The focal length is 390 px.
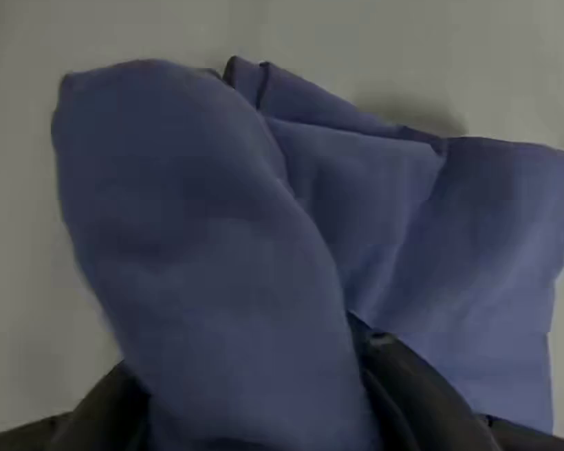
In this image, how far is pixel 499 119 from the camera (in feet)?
0.680

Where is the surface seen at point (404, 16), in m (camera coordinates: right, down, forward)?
(0.064, -0.104, 0.173)

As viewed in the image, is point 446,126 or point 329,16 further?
point 446,126

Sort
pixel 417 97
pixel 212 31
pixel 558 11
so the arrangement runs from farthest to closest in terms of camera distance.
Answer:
1. pixel 558 11
2. pixel 417 97
3. pixel 212 31

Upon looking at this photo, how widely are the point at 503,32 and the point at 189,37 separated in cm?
23.2

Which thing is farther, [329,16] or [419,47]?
[419,47]

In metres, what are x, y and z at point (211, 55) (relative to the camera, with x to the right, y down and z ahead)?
(-0.024, -0.057, 0.123)

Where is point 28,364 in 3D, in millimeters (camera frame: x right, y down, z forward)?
(-69, 42, 91)

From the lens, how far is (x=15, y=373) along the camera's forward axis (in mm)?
89

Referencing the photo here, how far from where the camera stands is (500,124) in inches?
8.17

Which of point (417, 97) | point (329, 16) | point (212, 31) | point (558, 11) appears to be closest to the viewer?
point (212, 31)

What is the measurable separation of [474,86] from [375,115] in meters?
0.090

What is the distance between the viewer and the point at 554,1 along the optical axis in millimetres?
318

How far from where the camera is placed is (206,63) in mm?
122

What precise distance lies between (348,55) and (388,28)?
3.5 cm

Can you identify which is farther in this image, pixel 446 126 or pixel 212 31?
pixel 446 126

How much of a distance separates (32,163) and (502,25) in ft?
0.974

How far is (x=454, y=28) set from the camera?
19.6 cm

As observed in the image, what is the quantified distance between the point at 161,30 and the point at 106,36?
19 mm

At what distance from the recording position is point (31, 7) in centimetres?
9.3

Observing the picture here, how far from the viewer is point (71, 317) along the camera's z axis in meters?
0.099

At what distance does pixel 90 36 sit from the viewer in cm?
10.3

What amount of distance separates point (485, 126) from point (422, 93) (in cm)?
5.6
